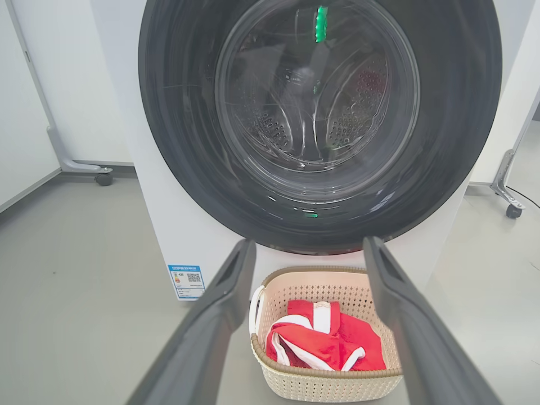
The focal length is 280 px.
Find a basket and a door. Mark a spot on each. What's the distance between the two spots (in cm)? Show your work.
Basket: at (328, 382), depth ≈ 40.3 cm
Door: at (451, 141), depth ≈ 39.3 cm
Offset in the image plane ≈ 39.6 cm
Depth offset = 40.3 − 39.3 = 1.0 cm
Straight-line distance = √(offset in the image plane² + depth offset²) = √(39.6² + 1.0²) = 39.6 cm
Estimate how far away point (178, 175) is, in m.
0.438
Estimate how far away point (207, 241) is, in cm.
53.6
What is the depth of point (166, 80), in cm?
35.7
